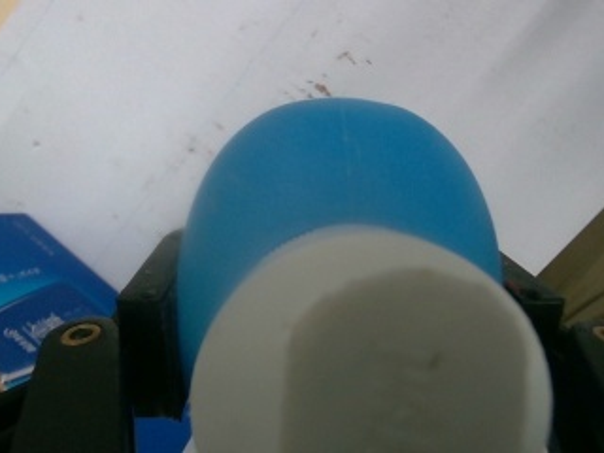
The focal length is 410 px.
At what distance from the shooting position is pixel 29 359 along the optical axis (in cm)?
23.6

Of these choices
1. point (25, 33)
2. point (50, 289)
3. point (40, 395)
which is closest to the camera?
point (40, 395)

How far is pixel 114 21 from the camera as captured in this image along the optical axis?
35.4cm

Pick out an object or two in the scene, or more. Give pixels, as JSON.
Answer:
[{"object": "white cap", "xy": [370, 348]}, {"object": "bottle", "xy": [342, 189]}]

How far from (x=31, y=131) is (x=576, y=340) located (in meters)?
0.433

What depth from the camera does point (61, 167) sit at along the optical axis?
36.7 cm

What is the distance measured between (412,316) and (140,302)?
0.154 ft

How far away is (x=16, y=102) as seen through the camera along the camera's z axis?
0.364 metres

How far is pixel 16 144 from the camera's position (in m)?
0.367

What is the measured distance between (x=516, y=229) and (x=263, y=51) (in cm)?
26.2

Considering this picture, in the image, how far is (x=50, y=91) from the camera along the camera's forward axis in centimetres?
36.2

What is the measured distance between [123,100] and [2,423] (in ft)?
1.142

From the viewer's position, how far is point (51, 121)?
364mm

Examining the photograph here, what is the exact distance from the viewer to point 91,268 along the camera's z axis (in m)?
0.372

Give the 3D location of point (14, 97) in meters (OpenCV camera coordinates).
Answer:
(-0.267, -0.120, 0.364)

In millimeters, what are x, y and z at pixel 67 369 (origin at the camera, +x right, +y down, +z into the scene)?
(-36, 22, 60)

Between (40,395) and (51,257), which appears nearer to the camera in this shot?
(40,395)

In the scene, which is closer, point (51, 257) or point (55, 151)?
point (51, 257)
